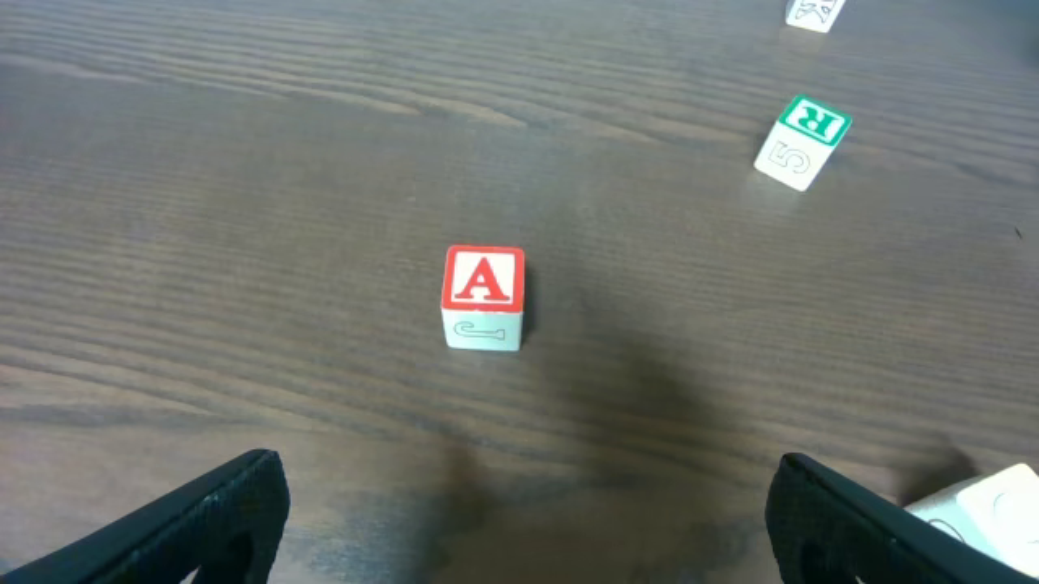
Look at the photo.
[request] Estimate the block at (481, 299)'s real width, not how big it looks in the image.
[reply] approx. 30 millimetres
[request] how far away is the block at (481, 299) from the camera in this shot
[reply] approx. 193 millimetres
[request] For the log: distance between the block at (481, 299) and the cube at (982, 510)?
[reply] approx. 172 millimetres
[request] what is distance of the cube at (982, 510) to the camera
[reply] approx. 160 millimetres
